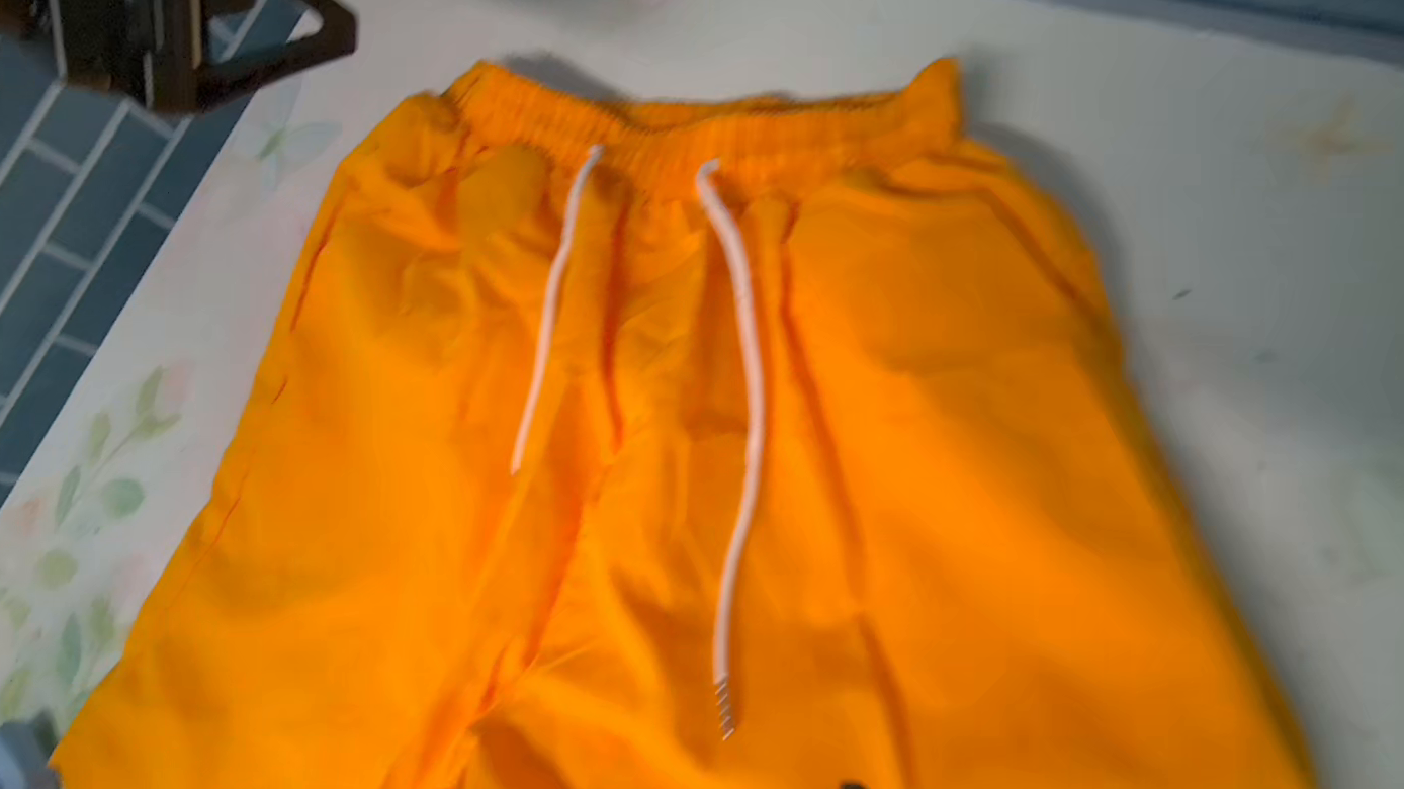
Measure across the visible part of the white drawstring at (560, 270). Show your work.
True span ≈ 16.5 cm
Edges: (509, 467), (592, 148)
Span in pixels = √((592 − 509)² + (467 − 148)²) = 330 px
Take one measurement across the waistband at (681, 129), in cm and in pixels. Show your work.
True span ≈ 26.1 cm
Edges: (472, 131), (960, 127)
Span in pixels = √((960 − 472)² + (131 − 127)²) = 488 px
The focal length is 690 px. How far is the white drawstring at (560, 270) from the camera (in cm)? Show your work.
Depth = focal length × true span ÷ span in pixels = 690 × 16.5 ÷ 330 = 34.5 cm
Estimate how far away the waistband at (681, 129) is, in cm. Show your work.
Depth = focal length × true span ÷ span in pixels = 690 × 26.1 ÷ 488 = 36.9 cm
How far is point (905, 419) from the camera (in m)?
0.279
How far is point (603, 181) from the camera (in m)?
0.355
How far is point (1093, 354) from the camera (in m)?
0.254
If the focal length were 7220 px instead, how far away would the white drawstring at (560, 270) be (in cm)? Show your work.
Depth = focal length × true span ÷ span in pixels = 7220 × 16.5 ÷ 330 = 361.0 cm
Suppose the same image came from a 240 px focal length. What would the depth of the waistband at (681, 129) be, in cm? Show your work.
Depth = focal length × true span ÷ span in pixels = 240 × 26.1 ÷ 488 = 12.8 cm
